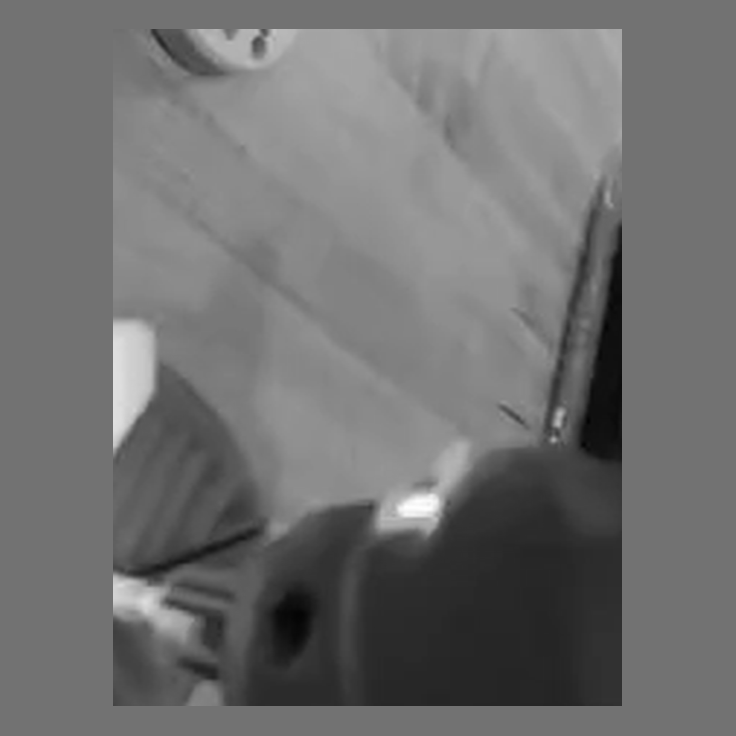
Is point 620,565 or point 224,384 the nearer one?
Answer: Point 620,565.
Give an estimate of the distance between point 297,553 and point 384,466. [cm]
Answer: 46.5 cm.
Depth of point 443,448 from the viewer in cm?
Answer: 62.6 cm.
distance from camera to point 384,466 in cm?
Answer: 56.9 cm.
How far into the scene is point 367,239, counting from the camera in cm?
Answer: 53.0 cm.
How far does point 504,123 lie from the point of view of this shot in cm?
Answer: 64.8 cm.
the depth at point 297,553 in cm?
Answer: 10.6 cm.
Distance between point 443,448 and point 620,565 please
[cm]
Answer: 54.1 cm.
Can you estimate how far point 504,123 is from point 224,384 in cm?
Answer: 29.2 cm.
